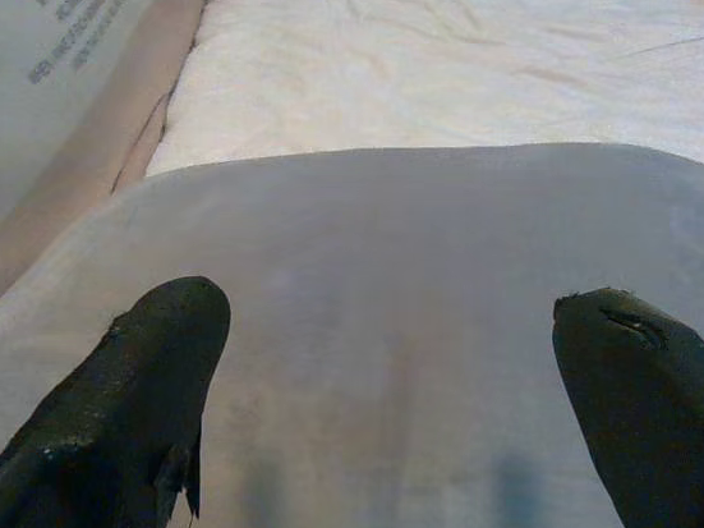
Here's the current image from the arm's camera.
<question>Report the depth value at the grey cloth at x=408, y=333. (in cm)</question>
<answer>Looks like 18.1cm.</answer>
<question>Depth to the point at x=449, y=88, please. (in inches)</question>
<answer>23.7in or so.</answer>
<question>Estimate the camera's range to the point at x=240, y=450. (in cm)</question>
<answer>I'd estimate 16.7cm.</answer>
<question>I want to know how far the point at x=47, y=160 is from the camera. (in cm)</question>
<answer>It's 44.8cm away.</answer>
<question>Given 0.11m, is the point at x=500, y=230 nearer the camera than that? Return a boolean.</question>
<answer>False</answer>
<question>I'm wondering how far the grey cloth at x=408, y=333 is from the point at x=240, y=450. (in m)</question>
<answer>Around 0.067m.</answer>
